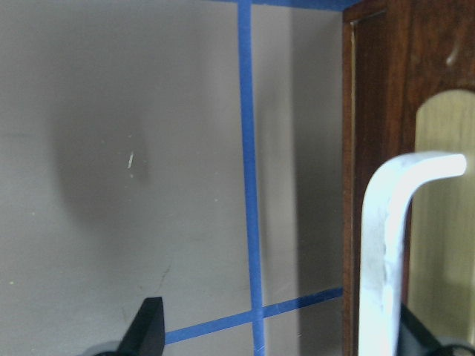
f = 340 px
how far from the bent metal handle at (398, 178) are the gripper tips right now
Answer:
That's about 80mm.
